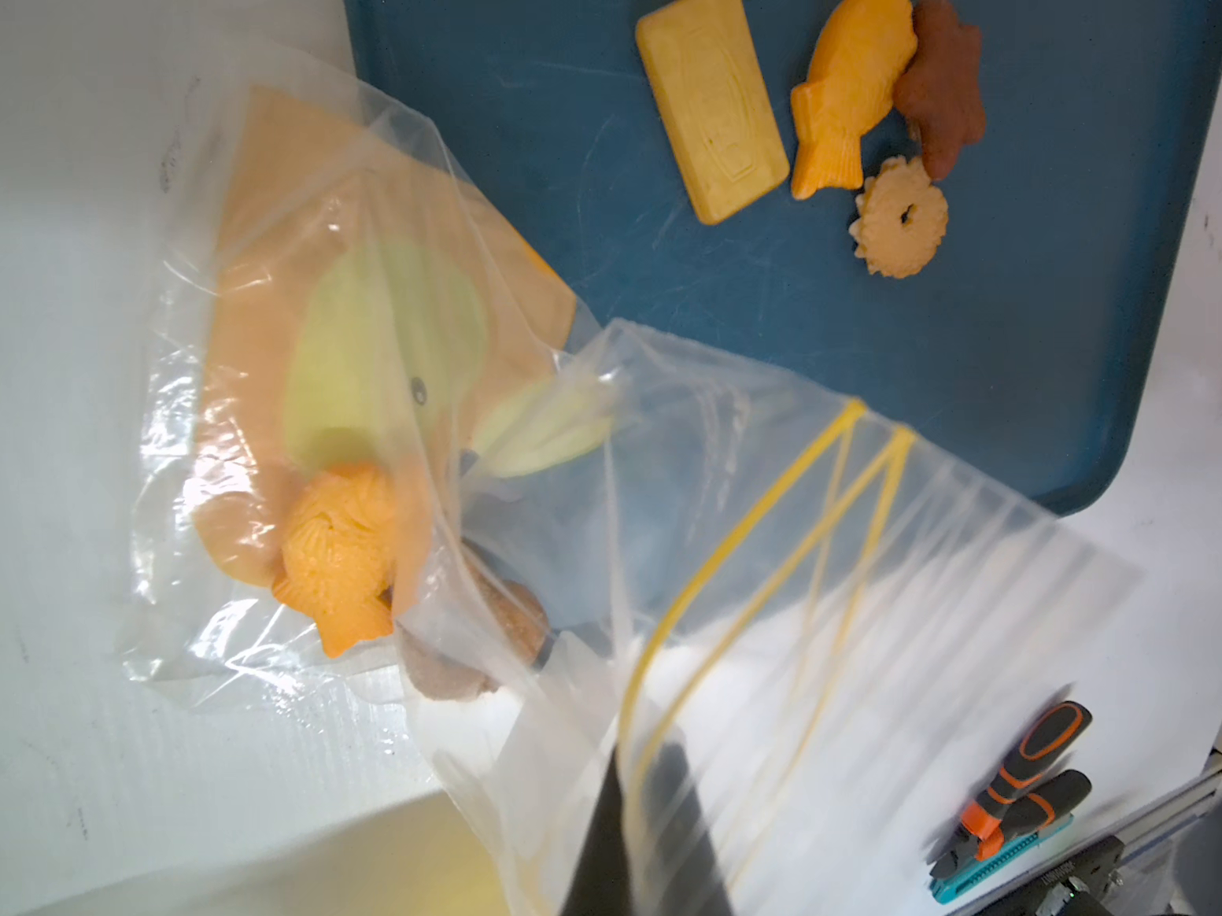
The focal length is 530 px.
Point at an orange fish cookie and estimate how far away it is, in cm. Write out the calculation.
Pixel: (338, 557)
Edges: (328, 656), (341, 463)
Span in pixels = √((341 - 328)² + (656 - 463)²) = 193 px
Actual span ≈ 5.8 cm
Distance from the camera = focal length × actual span / span in pixels = 530 × 5.8 / 193 = 15.9 cm
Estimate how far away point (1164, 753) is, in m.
0.503
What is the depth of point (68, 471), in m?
0.138
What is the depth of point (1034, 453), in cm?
28.8
